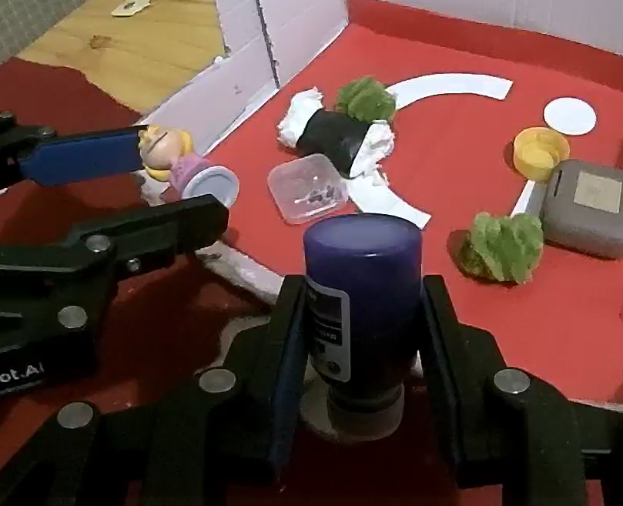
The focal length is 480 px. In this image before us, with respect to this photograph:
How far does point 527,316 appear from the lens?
183mm

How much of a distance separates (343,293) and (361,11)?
0.932 ft

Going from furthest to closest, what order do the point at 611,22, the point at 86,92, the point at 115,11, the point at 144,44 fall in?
the point at 115,11 > the point at 144,44 > the point at 86,92 > the point at 611,22

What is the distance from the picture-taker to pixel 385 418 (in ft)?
0.39

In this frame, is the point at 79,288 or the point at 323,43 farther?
the point at 323,43

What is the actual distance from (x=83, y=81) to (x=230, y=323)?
30.5cm

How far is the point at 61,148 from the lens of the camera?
0.529ft

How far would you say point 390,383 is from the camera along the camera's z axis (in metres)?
0.11

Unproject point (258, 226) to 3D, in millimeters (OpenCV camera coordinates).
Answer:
(-27, -13, 239)

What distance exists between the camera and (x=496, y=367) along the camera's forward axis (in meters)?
0.09

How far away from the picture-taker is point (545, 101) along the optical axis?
25.3 cm

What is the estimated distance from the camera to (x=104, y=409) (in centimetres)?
20.5

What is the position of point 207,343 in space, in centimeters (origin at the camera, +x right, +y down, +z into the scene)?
(-4.8, 4.3, 21.5)

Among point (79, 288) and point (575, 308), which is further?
point (575, 308)

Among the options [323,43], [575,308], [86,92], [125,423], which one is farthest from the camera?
[86,92]

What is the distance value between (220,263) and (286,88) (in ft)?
0.54

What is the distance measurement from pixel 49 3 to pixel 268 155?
3.306ft

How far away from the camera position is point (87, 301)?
109 millimetres

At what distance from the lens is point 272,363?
90mm

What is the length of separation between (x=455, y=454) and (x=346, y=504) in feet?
0.37

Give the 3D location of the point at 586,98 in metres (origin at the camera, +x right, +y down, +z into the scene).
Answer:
(0.168, -0.089, 0.244)

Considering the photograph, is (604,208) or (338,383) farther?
(604,208)

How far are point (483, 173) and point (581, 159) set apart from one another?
0.186 ft
